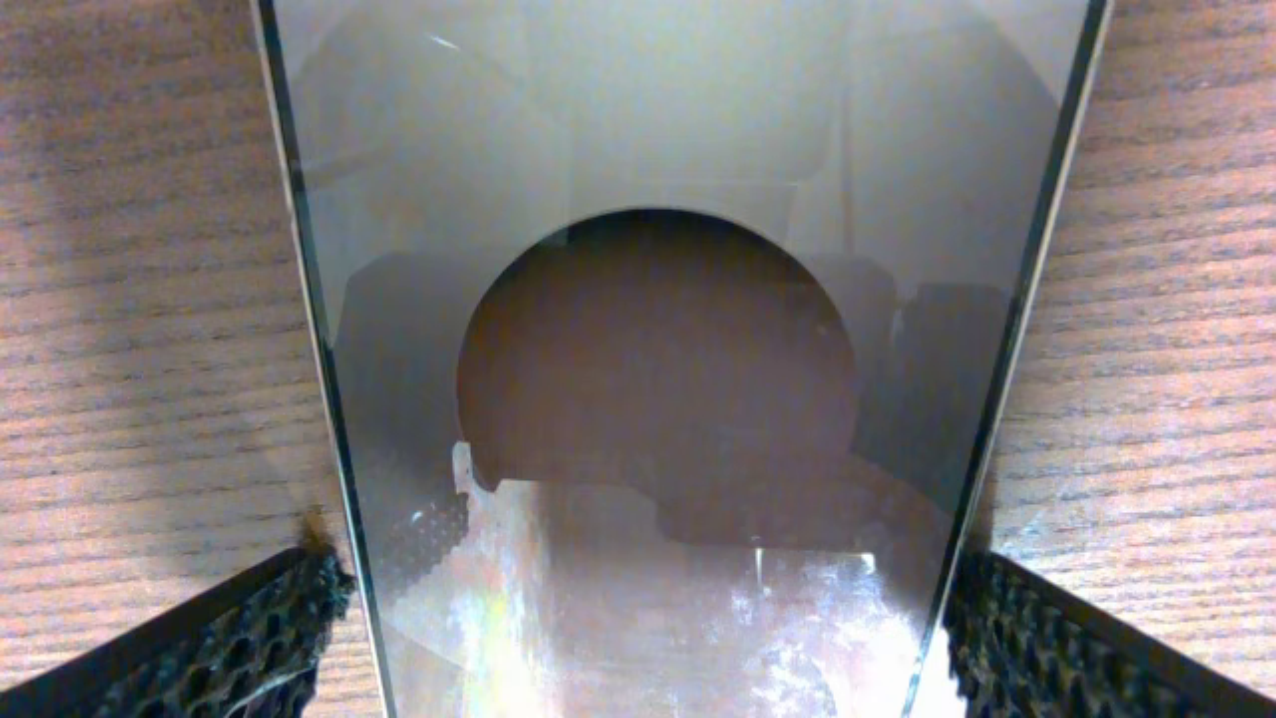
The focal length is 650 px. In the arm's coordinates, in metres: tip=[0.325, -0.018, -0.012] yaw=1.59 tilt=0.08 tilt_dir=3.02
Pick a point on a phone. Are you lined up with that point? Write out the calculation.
Phone: pixel (674, 216)
Going straight down, the gripper lands at: (636, 588)
Error right in the image: about 0.004 m
Error up in the image: about 0.055 m
Image right, in the arm's axes = (cos(yaw), sin(yaw)) = (cos(1.59), sin(1.59)) = (-0.019, 1.000)
Image up, in the arm's axes = (-sin(yaw), cos(yaw)) = (-1.000, -0.019)
Move = error right * image right + error up * image up = 0.004 * (-0.019, 1.000) + 0.055 * (-1.000, -0.019) = (-0.055, 0.003) m
New position = tip + move = (0.325, -0.018) + (-0.055, 0.003) = (0.270, -0.015) m
Length of the move = sqrt((-0.055)^2 + 0.003^2) = 0.055 m
Lined up (within 0.02 m)? 0.055 >= 0.02, so no
